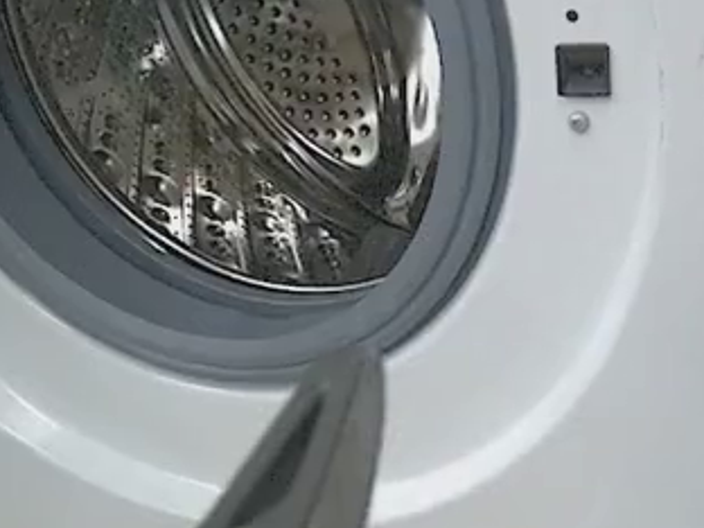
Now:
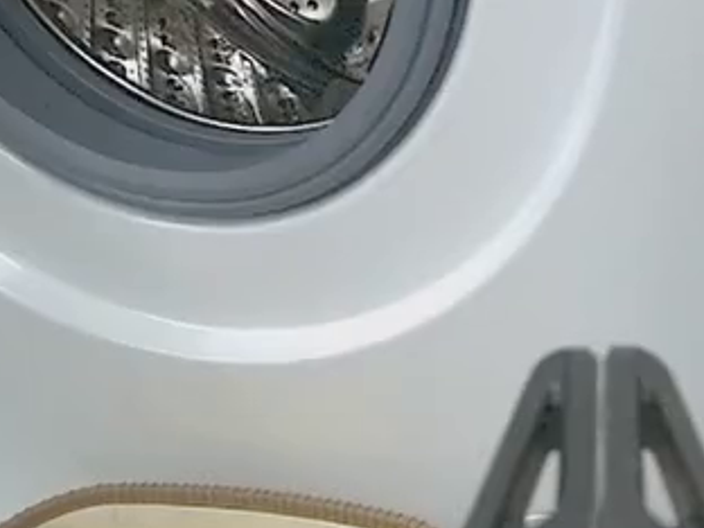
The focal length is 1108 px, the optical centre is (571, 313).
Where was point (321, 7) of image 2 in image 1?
[364, 153]
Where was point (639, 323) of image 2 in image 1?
[674, 505]
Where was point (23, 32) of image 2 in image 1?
[67, 188]
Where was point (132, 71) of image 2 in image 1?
[175, 219]
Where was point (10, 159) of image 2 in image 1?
[48, 317]
